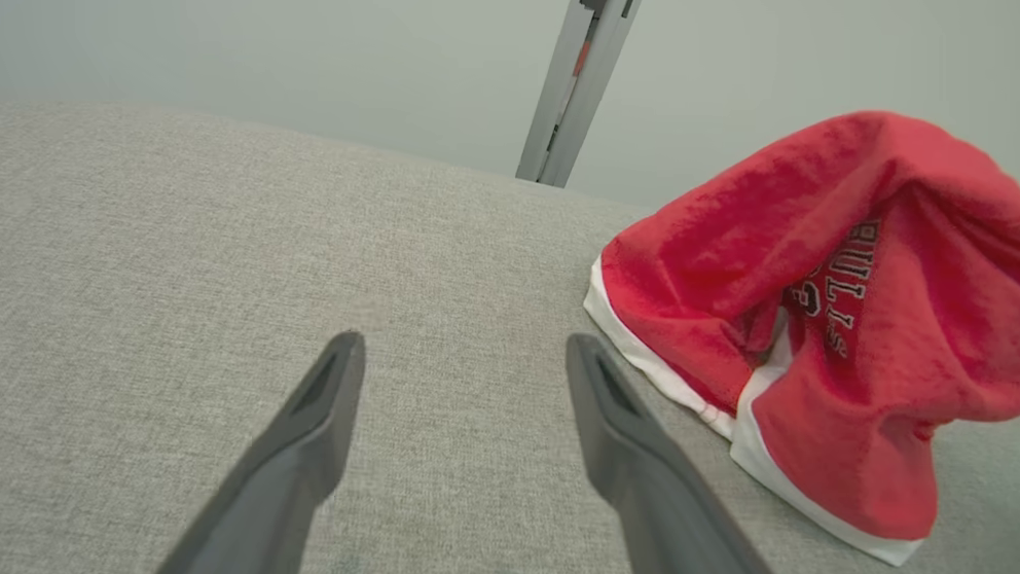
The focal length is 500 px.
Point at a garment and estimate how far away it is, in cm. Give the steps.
Location: (839, 308)
Opposite edges: (715, 177), (986, 422)
Size in the image = √((986 − 715)² + (422 − 177)²) = 365 px
Actual size ≈ 12.7 cm
Distance from the camera = focal length × actual size / size in the image = 500 × 12.7 / 365 = 17.4 cm
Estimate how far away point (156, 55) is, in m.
0.57
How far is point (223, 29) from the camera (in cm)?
56.1
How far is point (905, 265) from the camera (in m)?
0.16
